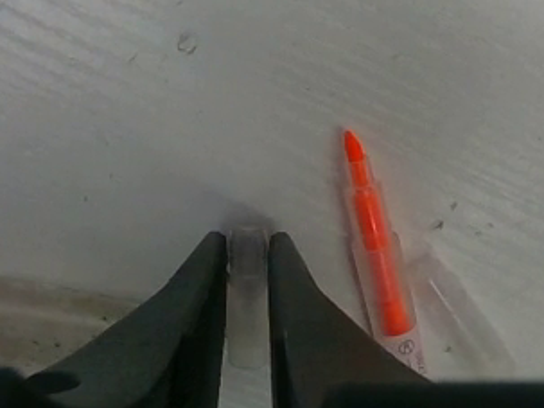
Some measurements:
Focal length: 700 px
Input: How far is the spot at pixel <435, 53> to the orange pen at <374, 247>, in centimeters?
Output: 4.2 centimeters.
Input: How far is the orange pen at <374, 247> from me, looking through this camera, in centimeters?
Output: 14.8 centimeters.
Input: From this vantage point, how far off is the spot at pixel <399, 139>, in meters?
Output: 0.142 meters.
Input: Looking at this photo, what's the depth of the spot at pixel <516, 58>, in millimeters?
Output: 135 millimeters.
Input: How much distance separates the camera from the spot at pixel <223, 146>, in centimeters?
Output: 14.2 centimeters.
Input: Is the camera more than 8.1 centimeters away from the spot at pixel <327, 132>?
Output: Yes.
